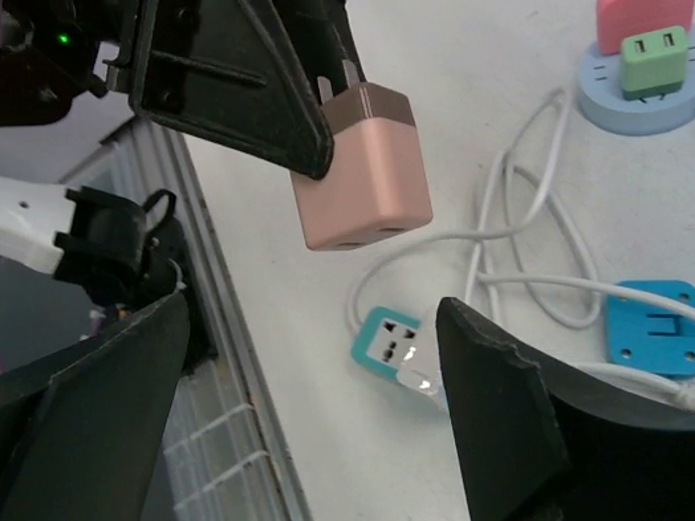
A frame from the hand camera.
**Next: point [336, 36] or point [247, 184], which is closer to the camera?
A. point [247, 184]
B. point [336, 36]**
B.

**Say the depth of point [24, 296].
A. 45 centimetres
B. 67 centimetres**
B.

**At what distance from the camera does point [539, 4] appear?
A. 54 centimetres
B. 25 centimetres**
A.

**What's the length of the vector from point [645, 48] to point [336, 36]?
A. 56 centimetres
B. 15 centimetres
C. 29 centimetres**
C.

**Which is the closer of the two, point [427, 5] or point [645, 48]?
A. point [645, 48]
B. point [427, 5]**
A.

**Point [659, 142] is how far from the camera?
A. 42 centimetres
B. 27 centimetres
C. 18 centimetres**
A.

